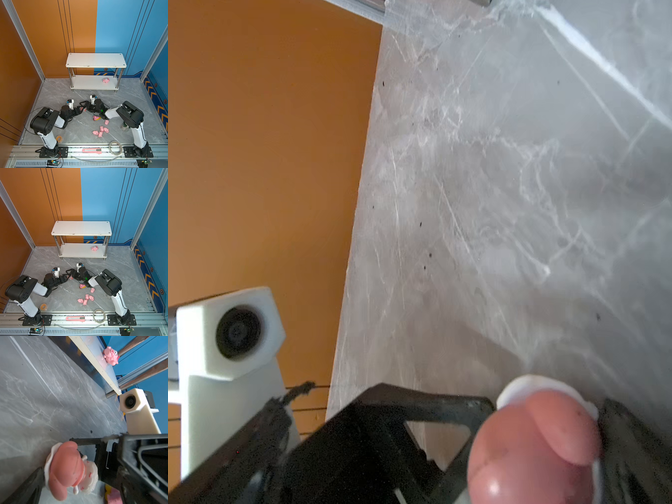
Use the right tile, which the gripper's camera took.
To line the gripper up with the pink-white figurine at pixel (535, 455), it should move 27 mm right and 7 mm down.
